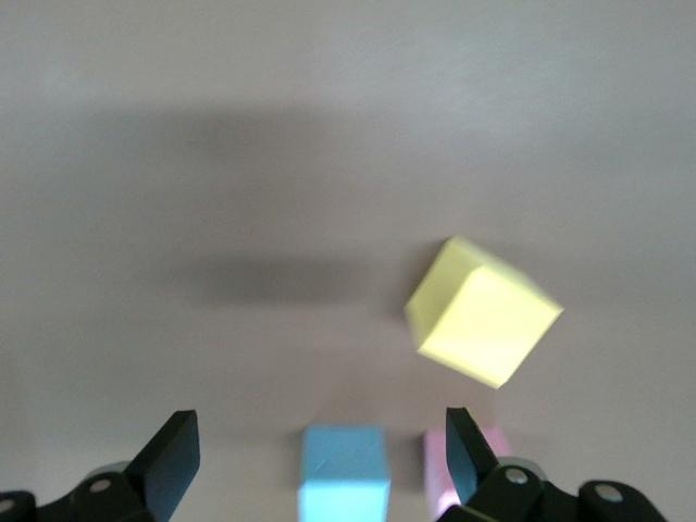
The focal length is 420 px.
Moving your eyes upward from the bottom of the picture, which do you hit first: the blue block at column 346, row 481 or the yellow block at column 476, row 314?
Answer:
the blue block
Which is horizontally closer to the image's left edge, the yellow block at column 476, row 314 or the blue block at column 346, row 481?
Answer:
the blue block
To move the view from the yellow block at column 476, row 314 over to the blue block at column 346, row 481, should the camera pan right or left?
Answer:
left
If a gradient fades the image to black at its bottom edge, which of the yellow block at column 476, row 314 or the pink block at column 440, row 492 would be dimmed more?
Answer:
the pink block
